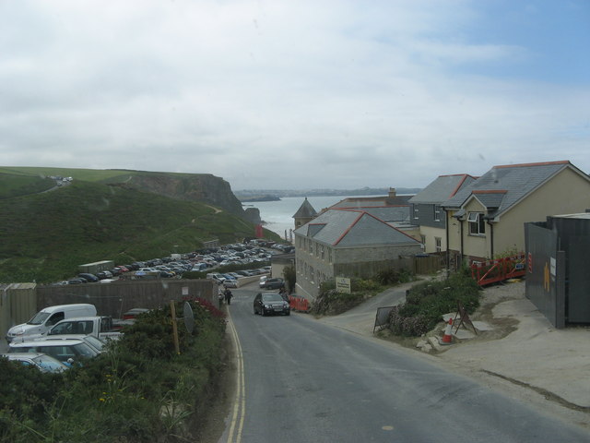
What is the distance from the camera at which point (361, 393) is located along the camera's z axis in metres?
11.5

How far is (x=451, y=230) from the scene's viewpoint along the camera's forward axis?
3150 cm

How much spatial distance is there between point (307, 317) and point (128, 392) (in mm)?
25545

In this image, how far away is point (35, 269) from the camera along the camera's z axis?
7219 centimetres

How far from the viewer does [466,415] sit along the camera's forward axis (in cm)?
952

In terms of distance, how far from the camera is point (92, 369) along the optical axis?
9523 millimetres

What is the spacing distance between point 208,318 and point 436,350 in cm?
781

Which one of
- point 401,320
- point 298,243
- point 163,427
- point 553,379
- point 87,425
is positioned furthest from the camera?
point 298,243

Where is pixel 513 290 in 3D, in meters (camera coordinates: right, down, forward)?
(9.06, 2.84, 22.45)

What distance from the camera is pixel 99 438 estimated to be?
678 cm

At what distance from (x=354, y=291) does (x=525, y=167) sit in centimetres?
1260

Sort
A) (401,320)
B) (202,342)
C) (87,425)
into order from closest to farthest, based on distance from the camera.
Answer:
(87,425) < (202,342) < (401,320)

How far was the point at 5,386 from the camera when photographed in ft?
24.9

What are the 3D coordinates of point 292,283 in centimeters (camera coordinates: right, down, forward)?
(-26, 706, 6150)

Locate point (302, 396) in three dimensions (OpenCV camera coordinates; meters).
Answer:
(0.17, 3.76, 11.68)

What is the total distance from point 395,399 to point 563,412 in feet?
9.92

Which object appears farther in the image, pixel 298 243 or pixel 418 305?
pixel 298 243

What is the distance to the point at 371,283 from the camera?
34844mm

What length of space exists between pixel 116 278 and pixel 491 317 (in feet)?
199

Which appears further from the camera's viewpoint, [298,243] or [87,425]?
[298,243]

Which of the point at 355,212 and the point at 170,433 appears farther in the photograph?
the point at 355,212

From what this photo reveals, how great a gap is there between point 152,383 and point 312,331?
14.9 m

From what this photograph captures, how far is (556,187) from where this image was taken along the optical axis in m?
26.7
